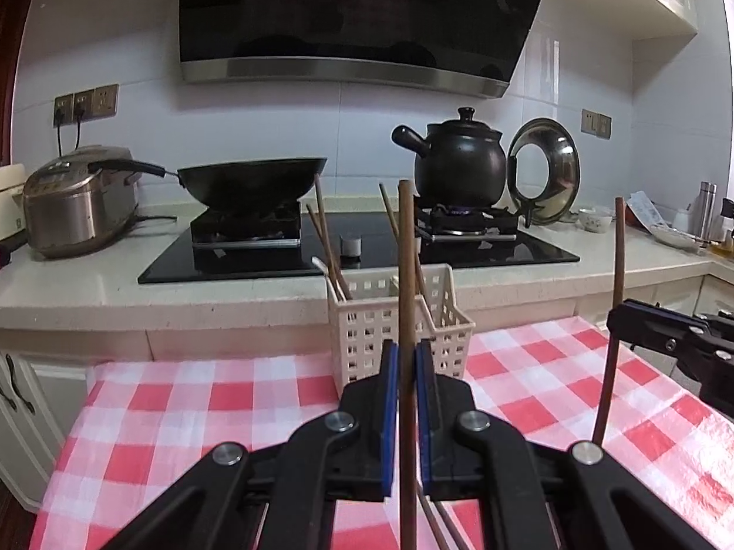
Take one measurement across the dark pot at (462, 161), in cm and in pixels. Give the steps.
True span ≈ 20.0 cm
Edge pixels: (414, 174), (502, 149)
Span in the image = sqrt((502 - 414)^2 + (174 - 149)^2) = 91 px
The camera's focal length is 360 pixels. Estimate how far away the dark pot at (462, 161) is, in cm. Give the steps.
Depth = focal length * true span / span in the image = 360 * 20.0 / 91 = 79.1 cm
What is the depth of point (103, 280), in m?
0.430
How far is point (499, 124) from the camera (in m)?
1.108
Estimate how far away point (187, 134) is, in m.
0.823
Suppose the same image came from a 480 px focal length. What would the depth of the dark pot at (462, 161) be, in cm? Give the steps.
Depth = focal length * true span / span in the image = 480 * 20.0 / 91 = 105.5 cm
